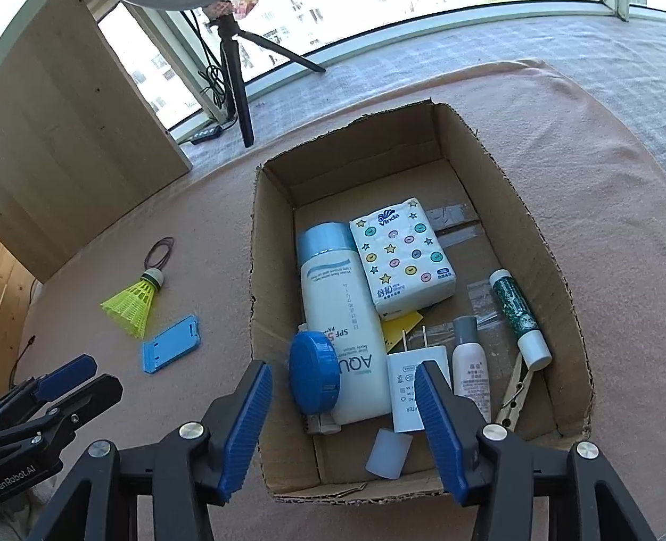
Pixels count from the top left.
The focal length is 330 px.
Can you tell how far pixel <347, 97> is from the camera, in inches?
About 15.1 in.
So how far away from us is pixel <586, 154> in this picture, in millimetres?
Maybe 222 mm.
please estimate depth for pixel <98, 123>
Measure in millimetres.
Close to 359 mm.
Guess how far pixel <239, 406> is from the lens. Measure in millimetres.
Around 89 mm.
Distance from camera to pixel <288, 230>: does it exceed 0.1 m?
Yes.
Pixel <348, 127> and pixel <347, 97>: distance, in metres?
About 0.176 m, straight-line.
